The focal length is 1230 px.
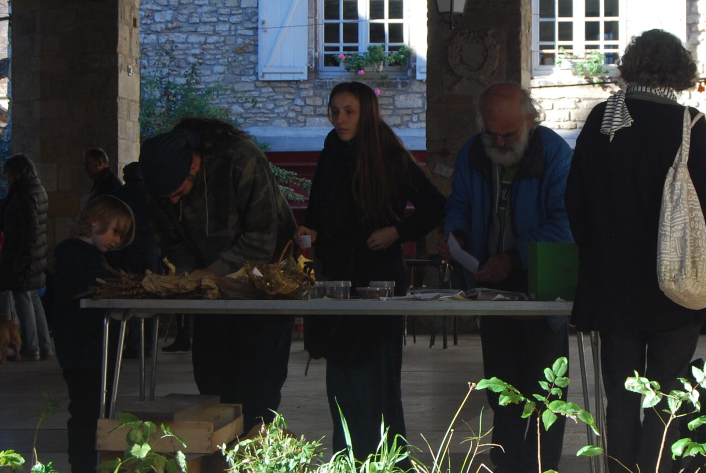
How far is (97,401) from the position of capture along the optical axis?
417cm

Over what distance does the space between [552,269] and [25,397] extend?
154 inches

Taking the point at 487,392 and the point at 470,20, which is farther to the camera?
the point at 470,20

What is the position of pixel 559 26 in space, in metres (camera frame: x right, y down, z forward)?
(2.90, -2.95, 17.06)

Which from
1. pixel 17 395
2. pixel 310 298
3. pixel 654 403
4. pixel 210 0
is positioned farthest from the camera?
pixel 210 0

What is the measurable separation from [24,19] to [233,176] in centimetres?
621

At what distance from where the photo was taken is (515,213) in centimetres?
437

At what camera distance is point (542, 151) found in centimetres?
435

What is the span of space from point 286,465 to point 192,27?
15412mm

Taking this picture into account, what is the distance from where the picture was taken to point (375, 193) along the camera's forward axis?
4431 millimetres

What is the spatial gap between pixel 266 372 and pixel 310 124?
13462 mm

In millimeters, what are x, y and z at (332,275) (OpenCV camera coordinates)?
(-73, 143, 4560)

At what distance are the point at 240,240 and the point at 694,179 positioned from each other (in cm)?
163

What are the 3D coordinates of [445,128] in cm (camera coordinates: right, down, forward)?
(69, -81, 925)

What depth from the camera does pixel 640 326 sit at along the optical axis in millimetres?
3608

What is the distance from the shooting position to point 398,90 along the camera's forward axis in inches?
689

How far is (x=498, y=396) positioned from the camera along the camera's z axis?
385 centimetres

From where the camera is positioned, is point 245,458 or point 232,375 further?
point 232,375

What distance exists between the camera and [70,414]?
14.1 ft

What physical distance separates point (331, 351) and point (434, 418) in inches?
62.7

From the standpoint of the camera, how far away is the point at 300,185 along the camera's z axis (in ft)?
54.9

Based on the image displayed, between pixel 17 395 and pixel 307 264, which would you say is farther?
pixel 17 395

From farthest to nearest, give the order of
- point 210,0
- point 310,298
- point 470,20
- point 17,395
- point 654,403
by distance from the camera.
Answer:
point 210,0, point 470,20, point 17,395, point 310,298, point 654,403
